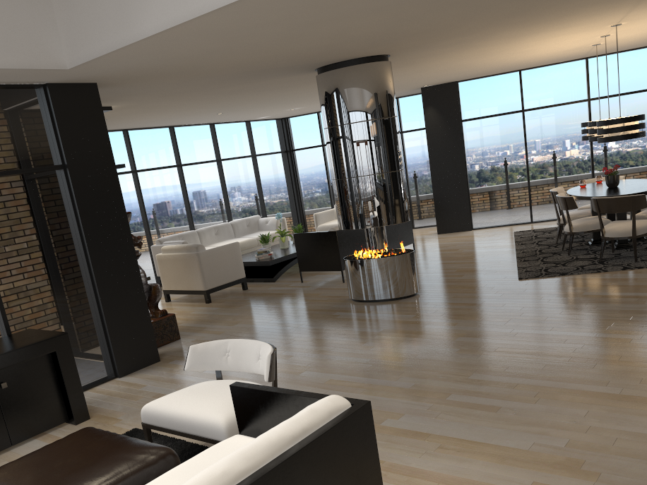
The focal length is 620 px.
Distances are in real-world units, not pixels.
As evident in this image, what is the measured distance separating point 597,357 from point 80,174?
4.67 metres

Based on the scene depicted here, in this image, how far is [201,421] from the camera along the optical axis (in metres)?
3.48

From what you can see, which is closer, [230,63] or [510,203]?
[230,63]

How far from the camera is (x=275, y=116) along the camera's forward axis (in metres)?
13.3

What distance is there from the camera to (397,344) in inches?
223

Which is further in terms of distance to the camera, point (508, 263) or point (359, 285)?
point (508, 263)

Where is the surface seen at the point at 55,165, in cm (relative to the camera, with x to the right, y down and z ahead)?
(-237, -67, 566)

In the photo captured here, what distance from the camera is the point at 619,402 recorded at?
3.78 meters

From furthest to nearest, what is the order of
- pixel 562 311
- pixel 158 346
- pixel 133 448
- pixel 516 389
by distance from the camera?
1. pixel 158 346
2. pixel 562 311
3. pixel 516 389
4. pixel 133 448

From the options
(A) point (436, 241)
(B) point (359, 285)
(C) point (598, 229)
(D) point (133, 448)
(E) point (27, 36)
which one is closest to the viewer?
(D) point (133, 448)

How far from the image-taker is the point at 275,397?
281 centimetres

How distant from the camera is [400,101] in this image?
1321cm

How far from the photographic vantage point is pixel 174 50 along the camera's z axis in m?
5.10

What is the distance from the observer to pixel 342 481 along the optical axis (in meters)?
2.36

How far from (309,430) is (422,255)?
7.95 m

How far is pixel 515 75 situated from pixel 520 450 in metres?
9.31

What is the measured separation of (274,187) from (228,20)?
9.30m

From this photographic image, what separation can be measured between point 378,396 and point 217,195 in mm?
8570

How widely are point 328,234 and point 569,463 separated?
5972mm

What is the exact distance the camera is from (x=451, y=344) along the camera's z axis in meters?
5.40

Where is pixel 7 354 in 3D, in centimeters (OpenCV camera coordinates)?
(-229, 81, 450)

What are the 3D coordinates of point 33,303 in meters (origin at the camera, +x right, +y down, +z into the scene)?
(-2.54, 0.54, 5.47)

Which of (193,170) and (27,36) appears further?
(193,170)
